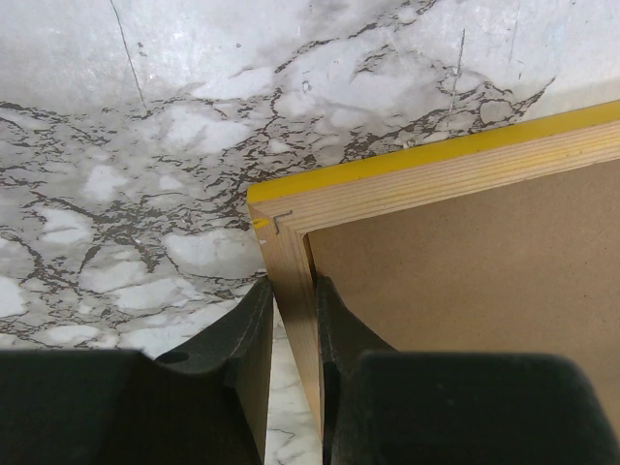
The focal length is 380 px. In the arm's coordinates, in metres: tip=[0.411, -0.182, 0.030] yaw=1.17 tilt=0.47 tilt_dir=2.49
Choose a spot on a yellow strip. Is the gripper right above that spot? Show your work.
Yellow strip: pixel (560, 123)
Spot straight below the gripper: (296, 285)
Offset right in the image ~ 0.098 m
Offset up in the image ~ 0.060 m
Image right, in the arm's axes = (cos(yaw), sin(yaw)) = (cos(1.17), sin(1.17)) = (0.390, 0.921)
Image up, in the arm's axes = (-sin(yaw), cos(yaw)) = (-0.921, 0.390)
Move = offset right * image right + offset up * image up = 0.098 * (0.390, 0.921) + 0.060 * (-0.921, 0.390) = (-0.017, 0.114) m
Goal = tip + move = (0.411, -0.182) + (-0.017, 0.114) = (0.394, -0.068) m
Distance to move = sqrt((-0.017)**2 + 0.114**2) = 0.115 m
Lined up (within 0.02 m)? 0.115 >= 0.02, so no
